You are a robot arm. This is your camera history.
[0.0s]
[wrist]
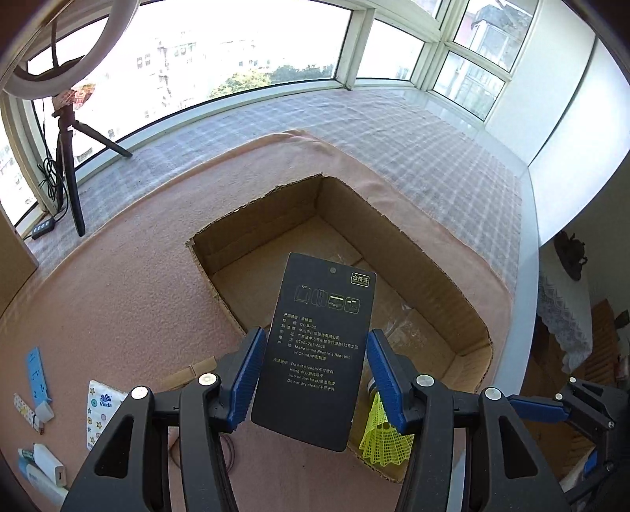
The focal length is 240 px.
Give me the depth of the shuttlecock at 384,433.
Its depth is about 0.141 m.

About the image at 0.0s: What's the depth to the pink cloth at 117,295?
Roughly 0.203 m.

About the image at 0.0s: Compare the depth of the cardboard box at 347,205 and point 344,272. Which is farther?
Probably the cardboard box at 347,205.

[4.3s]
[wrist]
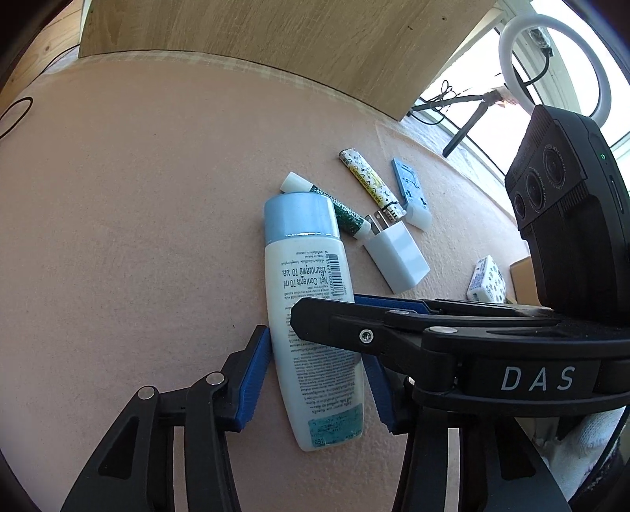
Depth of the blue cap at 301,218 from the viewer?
It's roughly 0.127 m from the lens.

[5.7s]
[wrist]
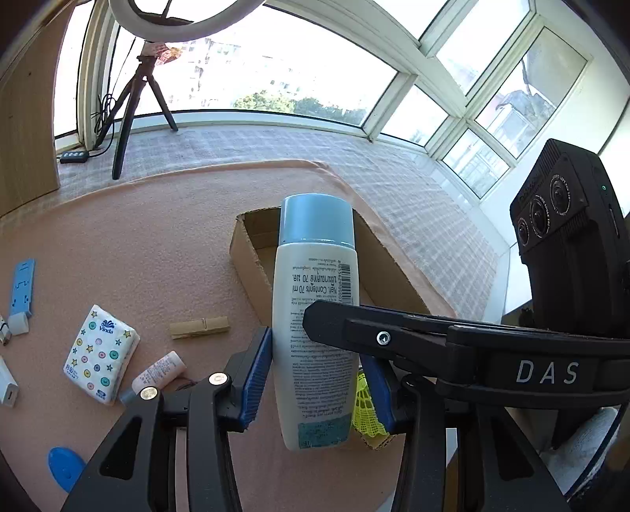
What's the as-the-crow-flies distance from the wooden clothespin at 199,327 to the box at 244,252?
Straight line: 0.085 m.

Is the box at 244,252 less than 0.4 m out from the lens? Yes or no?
Yes

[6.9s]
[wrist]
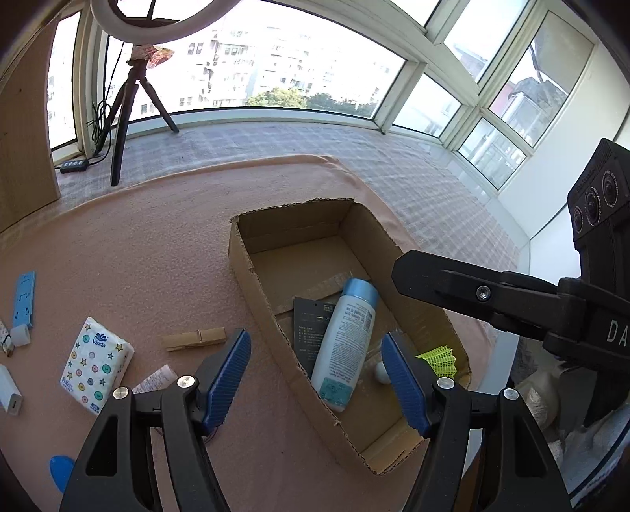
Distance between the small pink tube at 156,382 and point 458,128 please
Estimated: 1.624 m.

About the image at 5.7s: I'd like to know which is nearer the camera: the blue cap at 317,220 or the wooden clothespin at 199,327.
The blue cap, it seems.

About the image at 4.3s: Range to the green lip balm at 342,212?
It's 0.166 m away.

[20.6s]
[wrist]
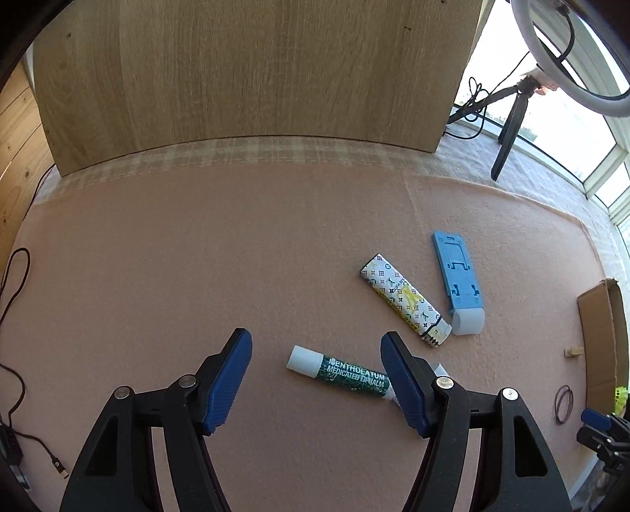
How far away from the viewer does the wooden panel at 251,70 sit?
Close to 0.171 m.

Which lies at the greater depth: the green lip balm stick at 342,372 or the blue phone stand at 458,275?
It would be the blue phone stand.

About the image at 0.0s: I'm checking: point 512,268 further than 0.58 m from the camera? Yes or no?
No

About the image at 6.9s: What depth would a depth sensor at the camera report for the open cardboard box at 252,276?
0.187 m from the camera.

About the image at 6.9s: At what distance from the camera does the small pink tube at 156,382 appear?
Its depth is about 0.148 m.

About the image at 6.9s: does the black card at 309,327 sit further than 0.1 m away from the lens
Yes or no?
Yes

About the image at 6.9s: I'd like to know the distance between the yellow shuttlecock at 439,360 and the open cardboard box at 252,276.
I get 0.195 m.

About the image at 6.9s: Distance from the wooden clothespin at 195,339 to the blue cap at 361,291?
Estimated: 0.174 m.

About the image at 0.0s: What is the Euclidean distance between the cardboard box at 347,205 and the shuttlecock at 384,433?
Close to 0.224 m.

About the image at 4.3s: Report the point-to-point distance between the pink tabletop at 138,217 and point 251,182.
About 0.080 m.

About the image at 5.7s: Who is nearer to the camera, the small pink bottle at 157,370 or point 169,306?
Going with the small pink bottle at 157,370.

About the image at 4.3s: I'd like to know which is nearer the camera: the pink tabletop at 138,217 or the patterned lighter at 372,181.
The pink tabletop is nearer the lens.

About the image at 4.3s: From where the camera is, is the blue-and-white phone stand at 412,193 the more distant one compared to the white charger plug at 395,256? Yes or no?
Yes

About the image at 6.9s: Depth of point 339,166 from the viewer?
I'd estimate 0.464 m.

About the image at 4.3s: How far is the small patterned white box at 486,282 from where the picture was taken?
About 0.218 m from the camera.

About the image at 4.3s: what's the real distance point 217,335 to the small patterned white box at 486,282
0.259 m

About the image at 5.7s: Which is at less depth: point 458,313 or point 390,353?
point 390,353

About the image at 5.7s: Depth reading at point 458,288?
Point 458,288 sits about 0.483 m away.

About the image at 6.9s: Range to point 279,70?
Close to 0.439 m.

